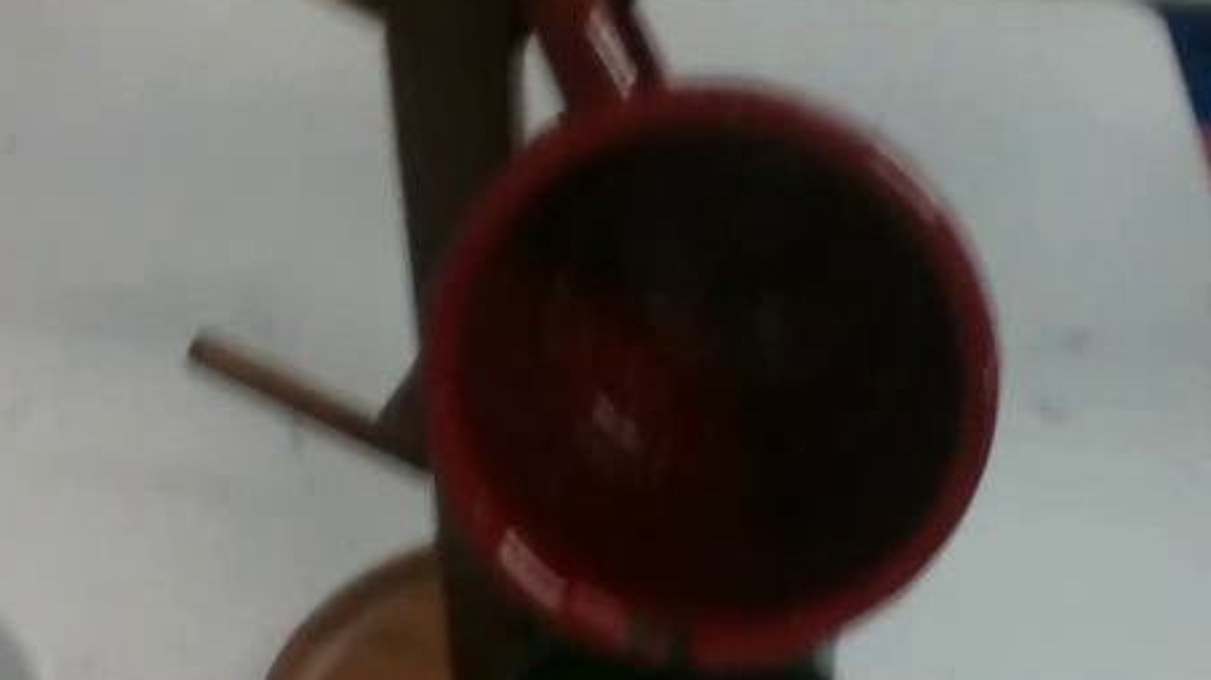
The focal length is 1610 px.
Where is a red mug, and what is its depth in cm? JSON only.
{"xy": [716, 340], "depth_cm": 35.6}
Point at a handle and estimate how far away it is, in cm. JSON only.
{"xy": [601, 60], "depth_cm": 27.7}
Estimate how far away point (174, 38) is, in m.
0.72
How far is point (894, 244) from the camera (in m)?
0.31
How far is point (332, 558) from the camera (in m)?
0.55
